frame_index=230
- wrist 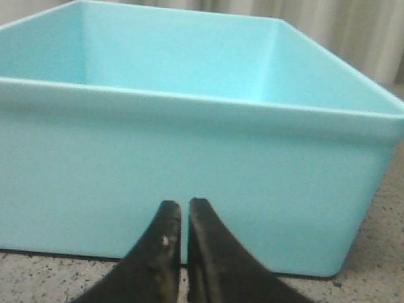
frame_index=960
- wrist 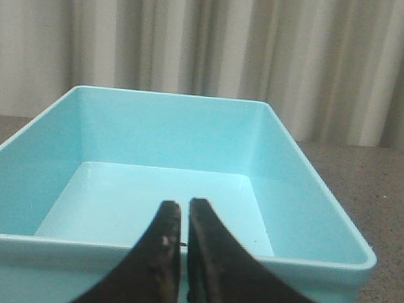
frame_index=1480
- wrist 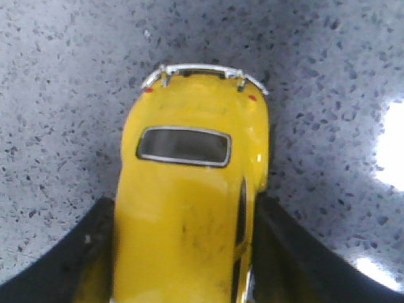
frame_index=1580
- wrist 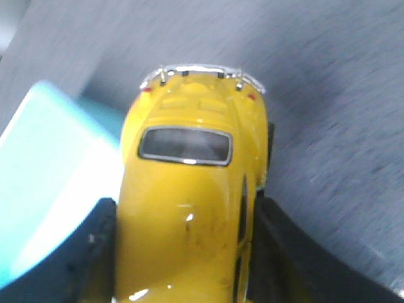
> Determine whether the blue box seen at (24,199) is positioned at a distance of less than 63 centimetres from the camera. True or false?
True
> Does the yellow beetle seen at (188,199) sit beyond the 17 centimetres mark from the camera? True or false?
False
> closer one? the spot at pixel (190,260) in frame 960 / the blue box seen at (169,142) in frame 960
The spot at pixel (190,260) in frame 960
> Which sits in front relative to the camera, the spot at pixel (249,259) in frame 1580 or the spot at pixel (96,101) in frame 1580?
The spot at pixel (249,259) in frame 1580
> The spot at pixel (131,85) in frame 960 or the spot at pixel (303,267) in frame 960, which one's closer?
The spot at pixel (303,267) in frame 960
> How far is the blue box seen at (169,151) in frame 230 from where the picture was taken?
Around 19 centimetres
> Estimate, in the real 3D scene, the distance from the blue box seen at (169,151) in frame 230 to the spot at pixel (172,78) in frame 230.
Around 31 centimetres
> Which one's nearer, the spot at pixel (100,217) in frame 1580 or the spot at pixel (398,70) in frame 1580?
The spot at pixel (100,217) in frame 1580
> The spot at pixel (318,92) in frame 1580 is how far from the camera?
Around 31 centimetres
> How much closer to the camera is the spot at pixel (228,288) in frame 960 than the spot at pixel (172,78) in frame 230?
41 centimetres
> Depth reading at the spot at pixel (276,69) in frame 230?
Around 43 centimetres
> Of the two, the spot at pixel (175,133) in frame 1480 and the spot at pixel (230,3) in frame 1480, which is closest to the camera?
The spot at pixel (175,133) in frame 1480
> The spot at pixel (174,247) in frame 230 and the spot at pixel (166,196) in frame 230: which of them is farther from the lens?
The spot at pixel (166,196) in frame 230
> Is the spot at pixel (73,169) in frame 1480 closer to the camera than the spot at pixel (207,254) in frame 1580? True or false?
False
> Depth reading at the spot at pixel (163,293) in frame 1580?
Around 10 centimetres
